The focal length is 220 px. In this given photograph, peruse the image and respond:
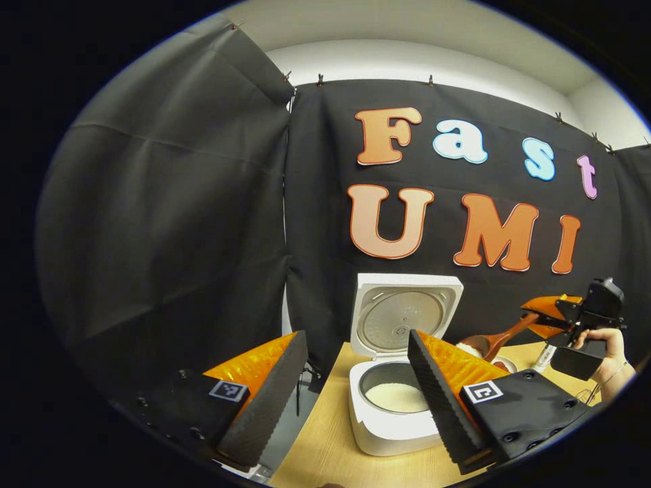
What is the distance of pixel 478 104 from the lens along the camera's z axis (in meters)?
0.599

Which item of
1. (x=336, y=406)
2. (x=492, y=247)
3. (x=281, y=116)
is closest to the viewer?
(x=336, y=406)

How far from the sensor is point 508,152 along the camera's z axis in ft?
1.921

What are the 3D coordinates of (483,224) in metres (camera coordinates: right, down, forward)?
(0.597, -0.091, 0.666)

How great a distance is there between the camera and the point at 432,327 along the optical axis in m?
0.436

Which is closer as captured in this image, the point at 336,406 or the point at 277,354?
the point at 277,354

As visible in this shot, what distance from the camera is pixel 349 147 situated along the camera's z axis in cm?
83.1

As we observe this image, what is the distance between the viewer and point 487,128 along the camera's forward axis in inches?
23.84

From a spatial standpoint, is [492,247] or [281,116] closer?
[492,247]

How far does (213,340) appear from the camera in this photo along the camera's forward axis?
0.558 metres

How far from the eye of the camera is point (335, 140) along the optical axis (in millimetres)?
858

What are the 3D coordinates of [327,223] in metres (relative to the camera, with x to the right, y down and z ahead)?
(0.009, -0.101, 0.927)

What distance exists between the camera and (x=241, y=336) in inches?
27.14

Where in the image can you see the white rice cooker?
(391,423)

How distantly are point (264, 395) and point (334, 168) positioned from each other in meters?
0.939

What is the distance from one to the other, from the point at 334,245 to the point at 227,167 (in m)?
0.568

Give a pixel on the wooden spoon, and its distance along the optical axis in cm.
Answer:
(510, 331), 24.5 cm

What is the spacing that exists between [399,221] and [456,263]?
295mm

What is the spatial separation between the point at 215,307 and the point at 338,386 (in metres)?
0.458
